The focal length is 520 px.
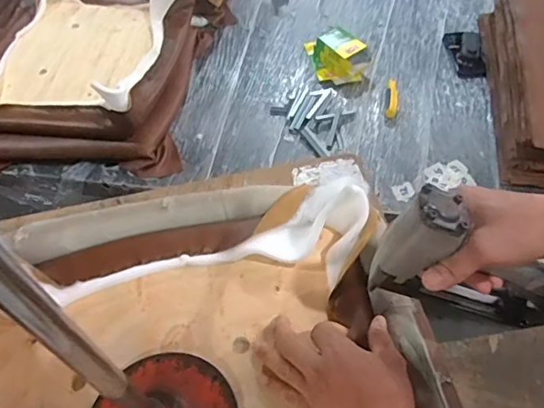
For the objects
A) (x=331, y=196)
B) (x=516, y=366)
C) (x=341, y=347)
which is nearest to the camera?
(x=341, y=347)

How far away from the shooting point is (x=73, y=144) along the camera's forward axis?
1.157 meters

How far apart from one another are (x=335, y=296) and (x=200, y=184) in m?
0.266

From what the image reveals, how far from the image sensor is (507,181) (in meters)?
1.101

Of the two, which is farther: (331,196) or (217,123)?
(217,123)

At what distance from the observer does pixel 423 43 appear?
1.373m

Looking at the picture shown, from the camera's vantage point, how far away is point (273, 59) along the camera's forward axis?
53.62 inches

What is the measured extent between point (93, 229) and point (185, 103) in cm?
68.0

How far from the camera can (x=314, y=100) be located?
124.8 centimetres

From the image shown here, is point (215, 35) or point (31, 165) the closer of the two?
point (31, 165)

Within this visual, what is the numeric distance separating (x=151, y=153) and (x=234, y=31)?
19.06 inches

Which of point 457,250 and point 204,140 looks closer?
point 457,250

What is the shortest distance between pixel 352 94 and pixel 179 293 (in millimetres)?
802

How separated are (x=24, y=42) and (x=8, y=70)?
112 mm

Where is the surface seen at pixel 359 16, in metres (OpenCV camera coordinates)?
(0.247, -0.531, 1.429)

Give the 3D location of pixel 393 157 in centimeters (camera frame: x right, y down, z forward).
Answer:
(27.5, -10.5, 115.6)

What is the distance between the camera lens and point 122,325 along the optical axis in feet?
1.941

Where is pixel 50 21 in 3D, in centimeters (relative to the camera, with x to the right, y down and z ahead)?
(-54.9, -45.6, 131.9)

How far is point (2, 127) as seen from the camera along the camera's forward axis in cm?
116.2

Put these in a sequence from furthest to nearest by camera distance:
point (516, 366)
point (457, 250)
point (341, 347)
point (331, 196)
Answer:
point (516, 366)
point (331, 196)
point (341, 347)
point (457, 250)

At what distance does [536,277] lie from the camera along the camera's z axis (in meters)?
0.480

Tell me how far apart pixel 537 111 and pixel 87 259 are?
2.954ft

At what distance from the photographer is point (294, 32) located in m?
1.415
